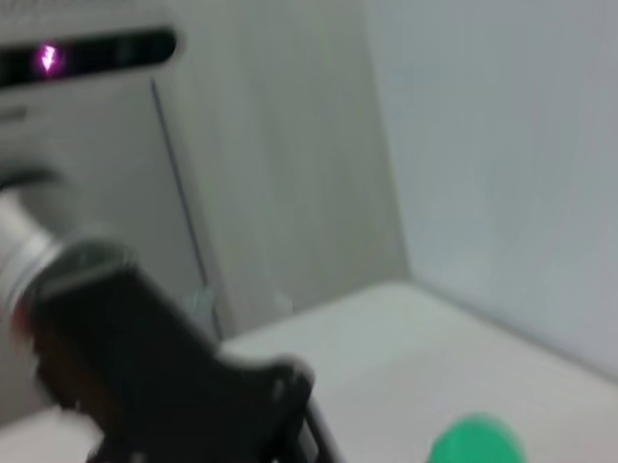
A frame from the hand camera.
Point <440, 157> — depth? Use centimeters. roughly 76.2 cm
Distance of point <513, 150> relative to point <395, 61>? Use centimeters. roughly 15.5 cm
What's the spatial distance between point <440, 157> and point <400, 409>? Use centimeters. roughly 21.6 cm
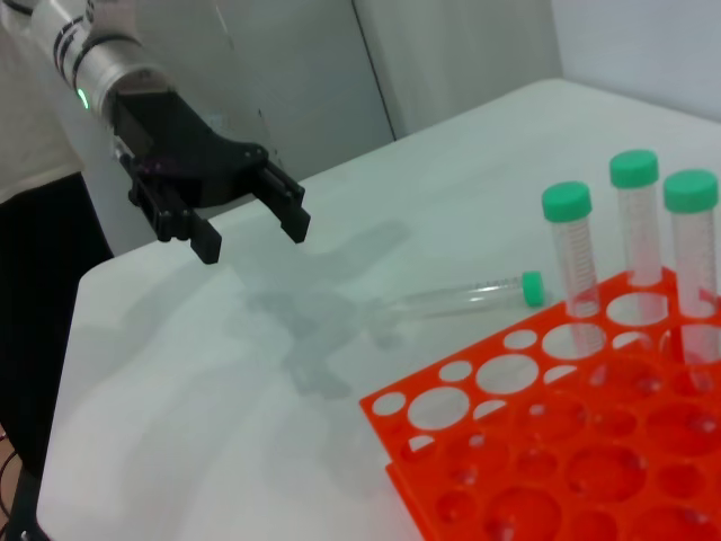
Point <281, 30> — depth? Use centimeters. roughly 167.2 cm
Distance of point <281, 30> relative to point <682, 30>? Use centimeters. roughly 122.0 cm
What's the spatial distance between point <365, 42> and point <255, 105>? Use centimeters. roughly 32.2 cm
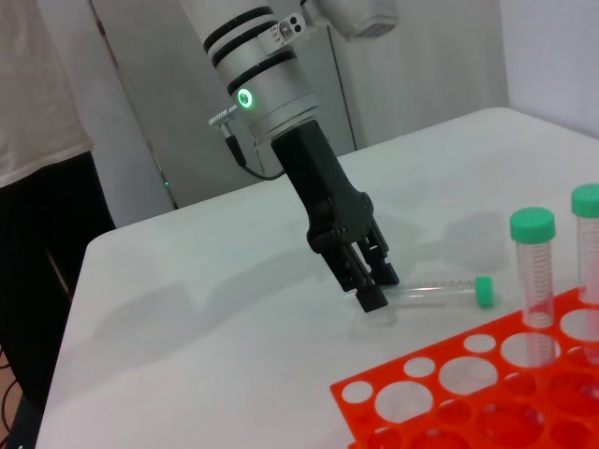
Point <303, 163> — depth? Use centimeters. roughly 41.2 cm
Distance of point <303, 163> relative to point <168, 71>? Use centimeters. roughly 137.4 cm
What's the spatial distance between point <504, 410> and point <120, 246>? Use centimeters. roughly 53.9 cm
